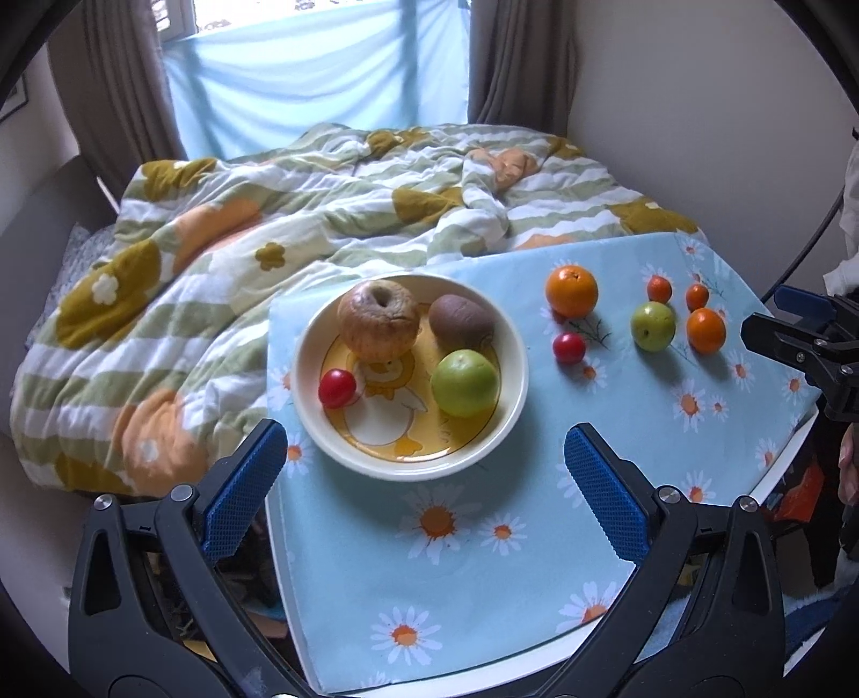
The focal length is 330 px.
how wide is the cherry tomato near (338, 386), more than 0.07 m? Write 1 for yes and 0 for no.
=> 0
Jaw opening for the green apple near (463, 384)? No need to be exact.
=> The green apple near (463, 384) measures 0.05 m across.
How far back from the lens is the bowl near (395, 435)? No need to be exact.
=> The estimated depth of the bowl near (395, 435) from the camera is 0.26 m.
